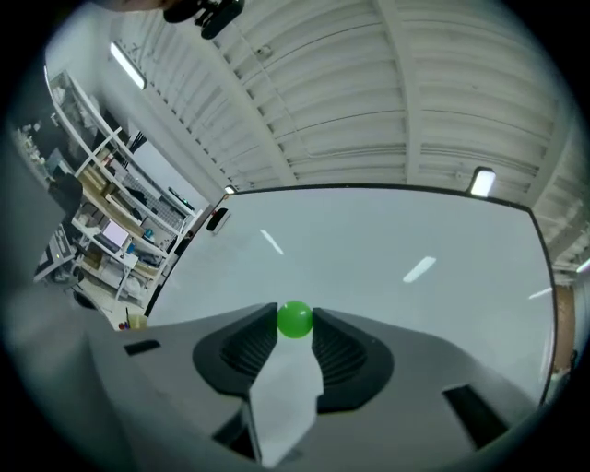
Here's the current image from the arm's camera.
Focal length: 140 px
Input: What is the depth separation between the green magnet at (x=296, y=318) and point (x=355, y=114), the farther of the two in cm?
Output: Just about 90.2 centimetres.
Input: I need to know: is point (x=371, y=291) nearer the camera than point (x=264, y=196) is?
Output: yes
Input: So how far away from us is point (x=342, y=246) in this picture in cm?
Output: 27.1 centimetres, roughly.
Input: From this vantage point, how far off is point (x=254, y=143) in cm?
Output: 172.0 centimetres, roughly.
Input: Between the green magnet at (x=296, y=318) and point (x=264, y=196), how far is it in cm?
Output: I get 47.5 centimetres.
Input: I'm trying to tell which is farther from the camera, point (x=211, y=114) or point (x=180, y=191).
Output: Point (x=180, y=191) is the more distant one.
